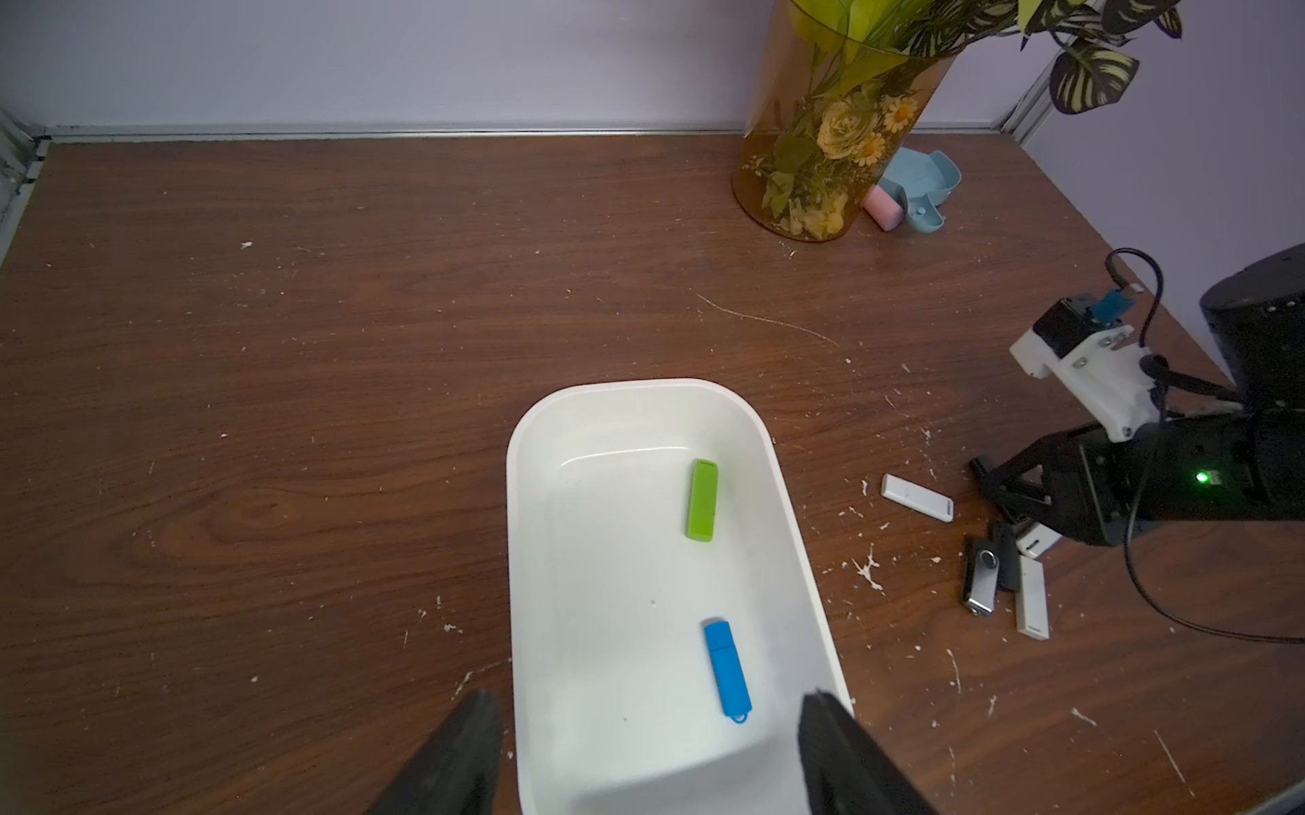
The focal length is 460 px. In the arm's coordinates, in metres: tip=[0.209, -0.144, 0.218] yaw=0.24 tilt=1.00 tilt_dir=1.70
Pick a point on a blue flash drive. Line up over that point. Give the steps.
Blue flash drive: pixel (736, 703)
Going straight down, the gripper lands at: (593, 706)
Offset right in the picture ≈ 0.086 m
Offset up in the picture ≈ 0.001 m
Picture right, in the arm's axes = (cos(yaw), sin(yaw)) = (cos(0.24), sin(0.24)) = (0.971, 0.238)
Picture up, in the arm's axes = (-sin(yaw), cos(yaw)) = (-0.238, 0.971)
Move = offset right * picture right + offset up * picture up = 0.086 * (0.971, 0.238) + 0.001 * (-0.238, 0.971) = (0.083, 0.021) m
Goal = tip + move = (0.209, -0.144) + (0.083, 0.021) = (0.292, -0.123) m
Distance to move = sqrt(0.083^2 + 0.021^2) = 0.086 m
Lined up before the move (within 0.02 m)? 0.086 >= 0.02, so no
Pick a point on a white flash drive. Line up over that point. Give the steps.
White flash drive: pixel (908, 494)
Going straight down, the gripper lands at: (593, 706)
Offset right in the picture ≈ 0.242 m
Offset up in the picture ≈ 0.138 m
Picture right, in the arm's axes = (cos(yaw), sin(yaw)) = (cos(0.24), sin(0.24)) = (0.971, 0.238)
Picture up, in the arm's axes = (-sin(yaw), cos(yaw)) = (-0.238, 0.971)
Move = offset right * picture right + offset up * picture up = 0.242 * (0.971, 0.238) + 0.138 * (-0.238, 0.971) = (0.202, 0.192) m
Goal = tip + move = (0.209, -0.144) + (0.202, 0.192) = (0.411, 0.048) m
Distance to move = sqrt(0.202^2 + 0.192^2) = 0.279 m
Lined up before the move (within 0.02 m)? 0.279 >= 0.02, so no
